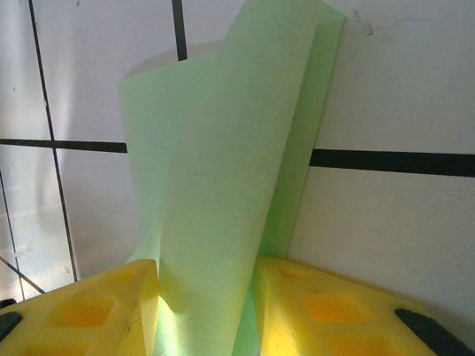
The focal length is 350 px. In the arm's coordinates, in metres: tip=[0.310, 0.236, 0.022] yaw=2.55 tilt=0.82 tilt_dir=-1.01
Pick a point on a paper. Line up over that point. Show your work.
Paper: at (208, 117)
Going straight down, the gripper lands at: (204, 276)
Offset right in the image ~ 0.001 m
Offset up in the image ~ 0.043 m
Image right, in the arm's axes = (cos(yaw), sin(yaw)) = (cos(2.55), sin(2.55)) = (-0.830, 0.558)
Image up, in the arm's axes = (-sin(yaw), cos(yaw)) = (-0.558, -0.830)
Move = offset right * image right + offset up * image up = 0.001 * (-0.830, 0.558) + 0.043 * (-0.558, -0.830) = (-0.025, -0.035) m
Goal = tip + move = (0.310, 0.236) + (-0.025, -0.035) = (0.285, 0.201) m
Length of the move = sqrt((-0.025)**2 + (-0.035)**2) = 0.043 m
Lined up already (within 0.02 m)? 0.043 >= 0.02, so no
